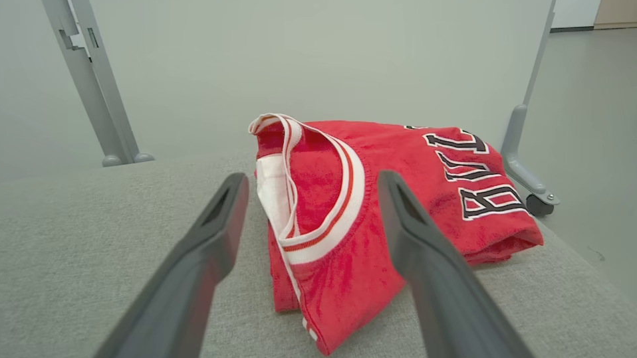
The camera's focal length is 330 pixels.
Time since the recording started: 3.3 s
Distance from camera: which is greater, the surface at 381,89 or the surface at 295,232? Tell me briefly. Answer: It would be the surface at 381,89.
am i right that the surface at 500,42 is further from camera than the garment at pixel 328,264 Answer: yes
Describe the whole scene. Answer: A crumpled red garment with white trim and black-and-white lettering lies on a grey surface. Two dark gripper fingers reach in from the bottom of the view. Behind it is a plain pale panel with grey metal supports, and part of the floor shows on the right.
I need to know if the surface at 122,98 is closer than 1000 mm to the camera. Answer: yes
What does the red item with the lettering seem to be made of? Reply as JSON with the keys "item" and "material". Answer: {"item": "red item with lettering", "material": "fabric"}
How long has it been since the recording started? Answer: 3.3 s
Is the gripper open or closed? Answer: It is open.
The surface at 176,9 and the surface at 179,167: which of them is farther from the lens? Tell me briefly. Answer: The surface at 176,9 is the more distant one.
